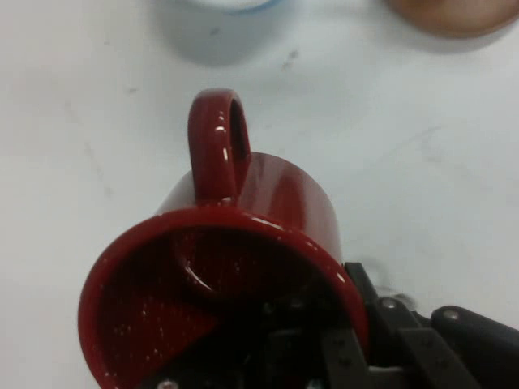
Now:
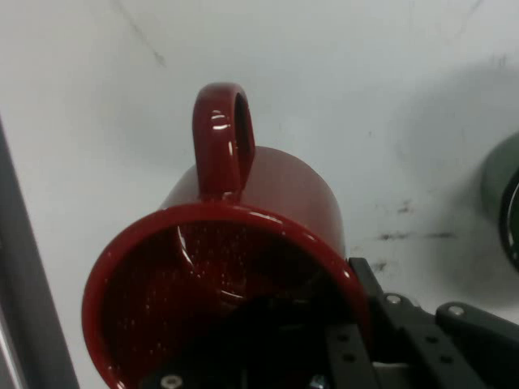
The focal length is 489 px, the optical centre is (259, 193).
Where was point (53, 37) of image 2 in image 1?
[42, 161]
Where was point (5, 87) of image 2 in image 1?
out of view
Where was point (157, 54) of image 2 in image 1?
[109, 190]
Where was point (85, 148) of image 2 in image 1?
[39, 240]
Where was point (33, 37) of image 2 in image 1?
[29, 158]
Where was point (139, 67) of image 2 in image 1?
[94, 195]
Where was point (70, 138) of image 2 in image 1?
[31, 230]
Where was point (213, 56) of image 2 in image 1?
[145, 200]
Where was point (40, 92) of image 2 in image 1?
[20, 194]
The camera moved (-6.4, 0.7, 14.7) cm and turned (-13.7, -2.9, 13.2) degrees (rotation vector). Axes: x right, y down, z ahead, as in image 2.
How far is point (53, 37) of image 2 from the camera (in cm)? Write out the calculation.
In image 1: (42, 161)
Lens distortion: small
Corrected for the turn = (42, 161) rotated by (13.7, 2.9, -13.2) degrees = (49, 92)
Parallax in y = 92 − 37 = 55 px
Pixels from centre = 92 − 193 = -101 px
Depth = (focal length × move down − pixels from centre × move ahead) ÷ parallax = (489 × 0.7 − (-101) × 14.7) ÷ 55 = (342.3 − (-1484.7)) ÷ 55 = 1827 ÷ 55 = 33.2 cm
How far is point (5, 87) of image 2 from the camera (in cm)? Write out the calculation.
In image 1: out of view, so can't triangulate
Depth by eye ≈ 35.7 cm
